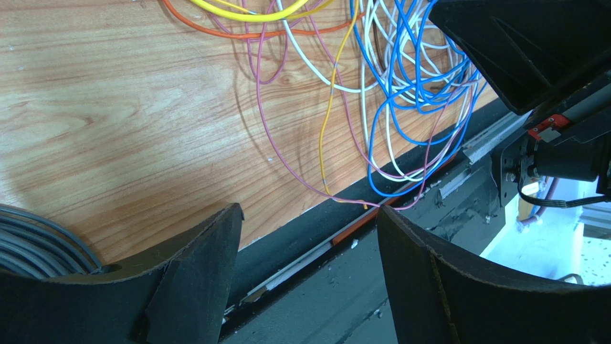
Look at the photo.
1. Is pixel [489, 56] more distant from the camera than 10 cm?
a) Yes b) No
a) Yes
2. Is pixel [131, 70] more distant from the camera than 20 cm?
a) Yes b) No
b) No
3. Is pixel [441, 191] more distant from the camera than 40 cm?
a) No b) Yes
a) No
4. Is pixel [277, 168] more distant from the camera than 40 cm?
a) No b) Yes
a) No
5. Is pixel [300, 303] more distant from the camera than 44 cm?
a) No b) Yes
a) No
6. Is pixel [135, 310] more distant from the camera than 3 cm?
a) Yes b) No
a) Yes
